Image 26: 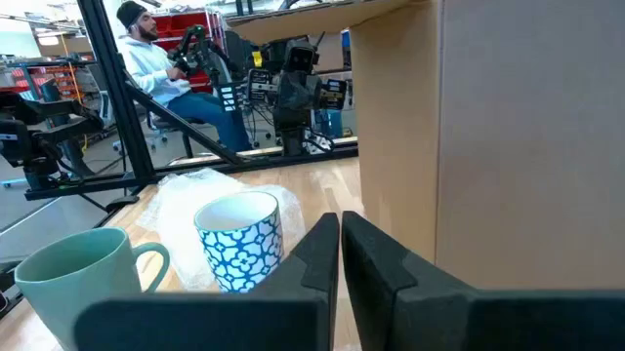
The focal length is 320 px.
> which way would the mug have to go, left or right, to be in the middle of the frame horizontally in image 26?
right
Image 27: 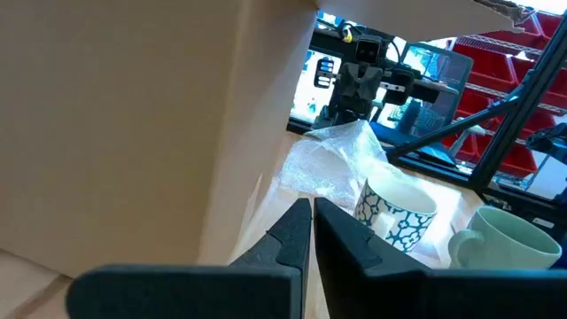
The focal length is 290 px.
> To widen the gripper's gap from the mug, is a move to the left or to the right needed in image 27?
left
